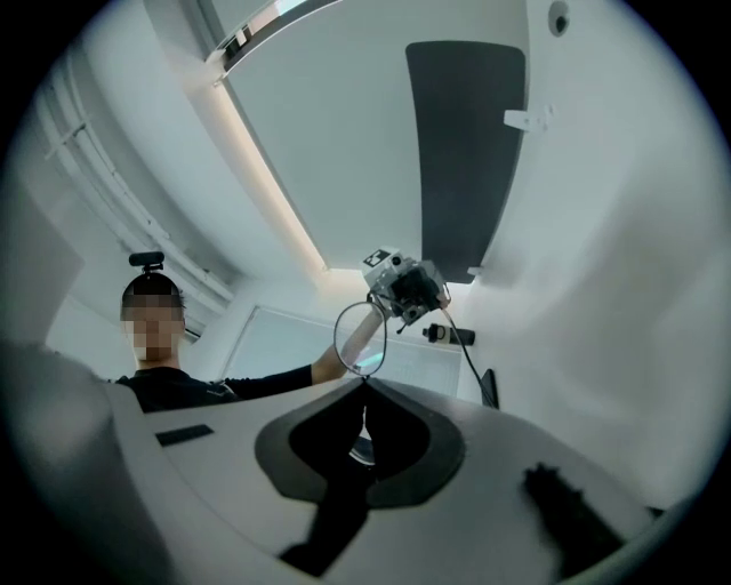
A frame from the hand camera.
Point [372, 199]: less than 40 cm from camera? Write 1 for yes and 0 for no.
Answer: 0
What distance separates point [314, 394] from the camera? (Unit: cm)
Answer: 8.1 cm
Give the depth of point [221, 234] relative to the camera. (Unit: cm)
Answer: 100.1 cm
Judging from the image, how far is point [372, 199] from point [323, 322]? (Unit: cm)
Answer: 82.6 cm
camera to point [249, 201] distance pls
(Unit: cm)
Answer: 67.7 cm
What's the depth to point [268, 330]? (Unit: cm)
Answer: 123.3 cm
